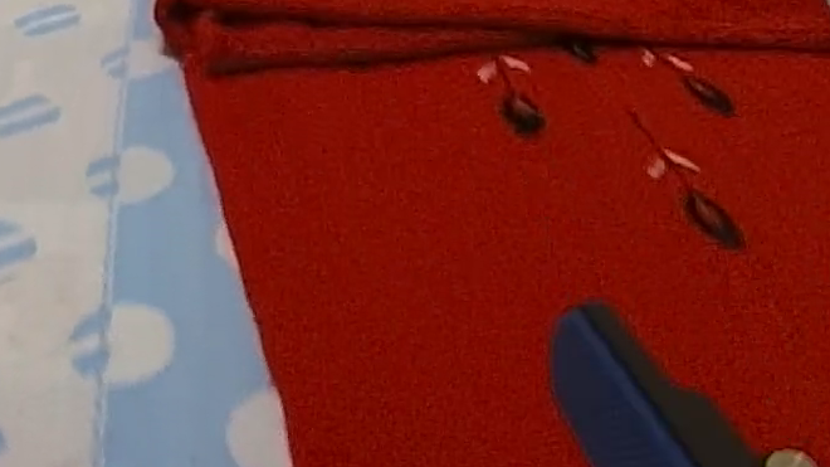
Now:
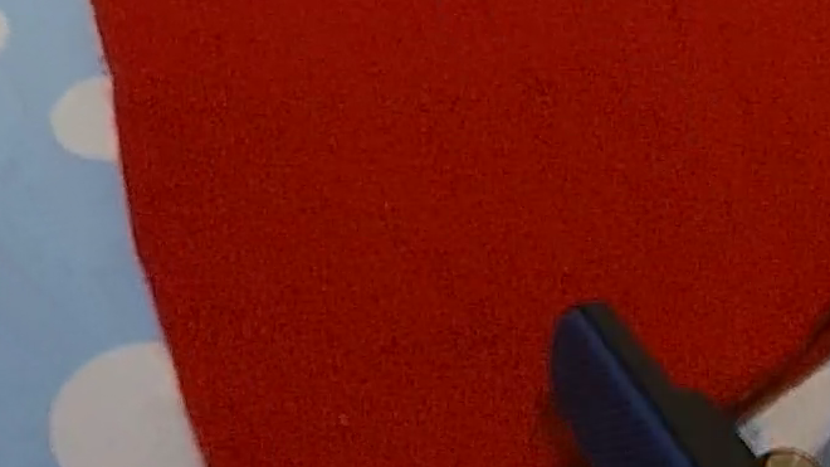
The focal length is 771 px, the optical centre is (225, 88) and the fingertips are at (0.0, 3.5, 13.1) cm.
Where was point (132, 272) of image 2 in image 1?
out of view
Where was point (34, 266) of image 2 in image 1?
out of view
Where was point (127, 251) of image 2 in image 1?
out of view
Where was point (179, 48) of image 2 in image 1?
[336, 362]
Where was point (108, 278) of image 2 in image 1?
out of view
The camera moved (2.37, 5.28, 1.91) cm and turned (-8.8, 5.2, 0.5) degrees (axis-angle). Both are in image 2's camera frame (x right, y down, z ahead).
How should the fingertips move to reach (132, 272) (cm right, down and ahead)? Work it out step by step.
Match in image 1: out of view, so can't triangulate
Depth ≈ 14.3 cm
Right of the camera = (x - centre x) × depth / focal length = (132 - 225) × 14.3 / 771 = -1.7 cm
Down from the camera = (y - centre y) × depth / focal length = (272 - 88) × 14.3 / 771 = 3.4 cm
From the fingertips = (right, down, depth) - fingertips = (-1.7, 3.4, 14.3) - (0.0, 3.5, 13.1) = (-1.7, -0.1, 1.2) cm
Would closing now pinch that exact spot? maybe
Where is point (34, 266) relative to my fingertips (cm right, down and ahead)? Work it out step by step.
Match in image 1: out of view, so can't triangulate
Depth ≈ 14.4 cm
Right of the camera ≈ -3.7 cm
Down from the camera ≈ 3.5 cm
From the fingertips = (right, down, depth) - fingertips = (-3.7, 3.5, 14.4) - (0.0, 3.5, 13.1) = (-3.7, 0.0, 1.3) cm
Would closing now pinch that exact spot? maybe
